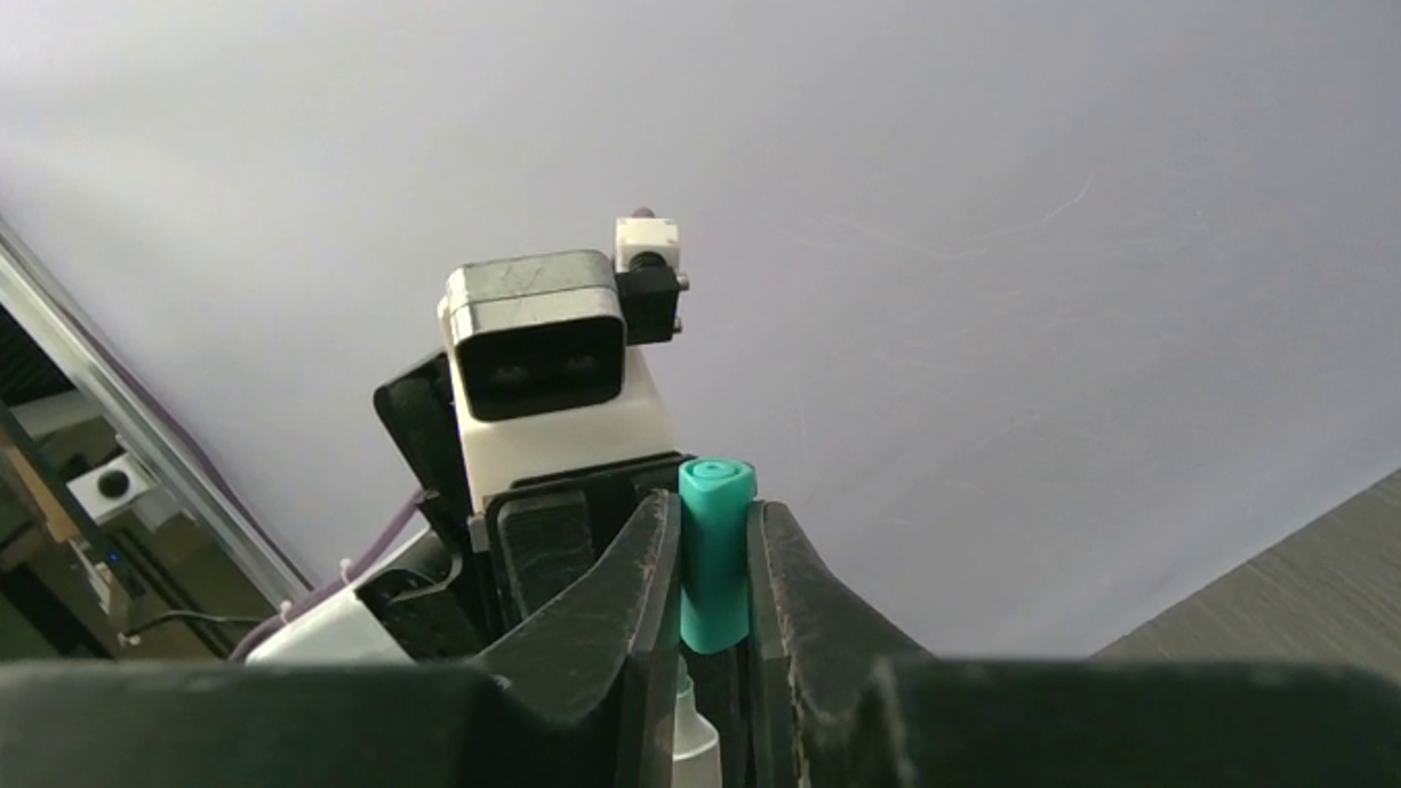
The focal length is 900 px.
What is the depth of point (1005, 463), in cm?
72.5
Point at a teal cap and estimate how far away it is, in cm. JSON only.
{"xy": [719, 487], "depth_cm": 13.3}
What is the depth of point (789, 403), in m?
0.721
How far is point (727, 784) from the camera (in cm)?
20.2
